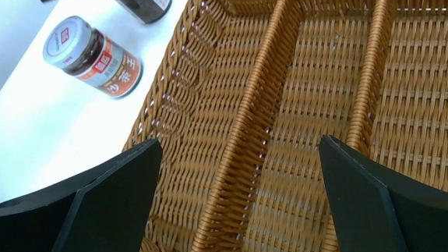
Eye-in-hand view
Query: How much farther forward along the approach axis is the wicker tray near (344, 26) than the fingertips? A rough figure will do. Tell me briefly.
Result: 16 cm from the fingertips.
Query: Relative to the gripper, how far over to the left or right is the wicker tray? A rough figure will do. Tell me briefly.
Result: Roughly 10 cm right for the wicker tray.
